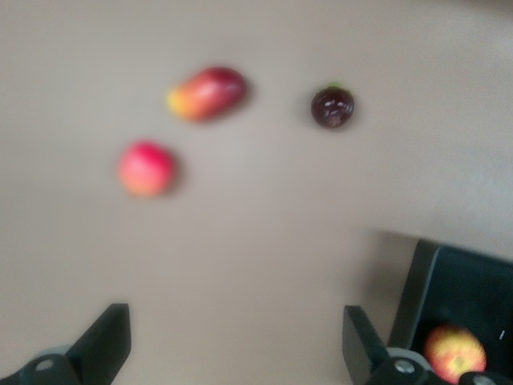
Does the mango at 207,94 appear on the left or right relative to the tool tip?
Left, as far as I can tell.
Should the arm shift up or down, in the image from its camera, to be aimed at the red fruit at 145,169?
Go up to aim at the red fruit at 145,169.
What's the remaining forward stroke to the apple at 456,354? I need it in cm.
30 cm from the fingertips.
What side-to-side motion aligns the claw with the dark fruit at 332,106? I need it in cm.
About 11 cm to the right, I think.
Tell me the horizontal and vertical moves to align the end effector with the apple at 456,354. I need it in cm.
The offset is 27 cm to the right and 19 cm down.
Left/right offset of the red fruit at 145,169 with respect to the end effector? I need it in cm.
From here, 16 cm to the left.
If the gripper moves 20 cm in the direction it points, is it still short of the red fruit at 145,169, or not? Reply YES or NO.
YES
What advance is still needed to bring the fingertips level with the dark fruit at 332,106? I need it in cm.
35 cm forward.
